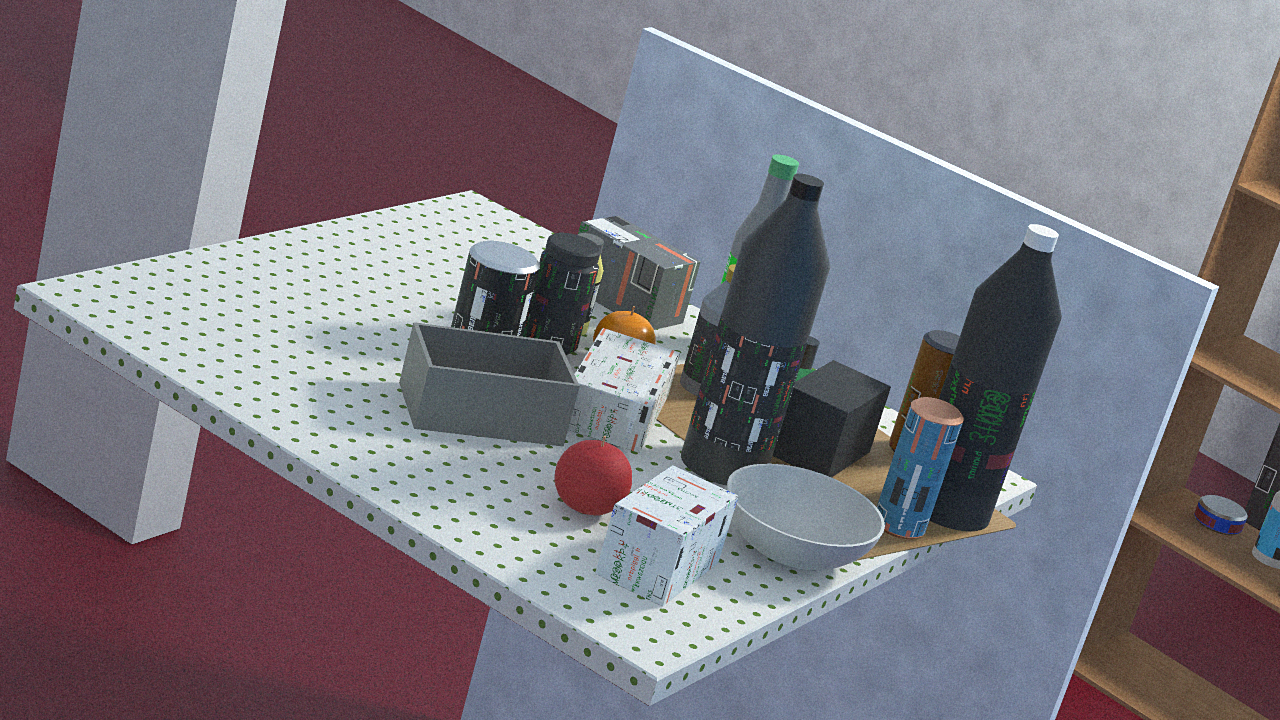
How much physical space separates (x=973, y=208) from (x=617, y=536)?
93.6cm

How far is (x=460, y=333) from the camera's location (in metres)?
2.382

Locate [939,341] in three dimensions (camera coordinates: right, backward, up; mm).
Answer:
(309, -2490, 19)

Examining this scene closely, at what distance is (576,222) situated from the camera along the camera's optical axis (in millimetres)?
5579

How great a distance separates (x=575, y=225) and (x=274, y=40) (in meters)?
2.075

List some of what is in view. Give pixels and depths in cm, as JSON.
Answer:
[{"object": "box", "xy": [831, 419], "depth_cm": 241.4}]

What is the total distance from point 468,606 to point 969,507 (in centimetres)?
161.1

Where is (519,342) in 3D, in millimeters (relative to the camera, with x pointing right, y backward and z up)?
(-120, -2401, 17)

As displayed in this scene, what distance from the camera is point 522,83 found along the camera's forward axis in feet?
21.088

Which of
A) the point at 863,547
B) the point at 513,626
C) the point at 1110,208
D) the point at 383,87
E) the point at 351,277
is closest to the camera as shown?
the point at 863,547

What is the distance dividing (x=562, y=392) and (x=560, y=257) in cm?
22.1

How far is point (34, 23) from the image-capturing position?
5879 millimetres

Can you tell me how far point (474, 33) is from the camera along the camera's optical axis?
6643 millimetres

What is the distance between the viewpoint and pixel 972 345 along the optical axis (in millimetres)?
2349

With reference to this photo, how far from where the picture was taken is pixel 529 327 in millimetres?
2543

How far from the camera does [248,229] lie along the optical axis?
5.050 meters

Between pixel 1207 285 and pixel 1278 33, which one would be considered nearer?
pixel 1207 285

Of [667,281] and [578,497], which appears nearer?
[578,497]
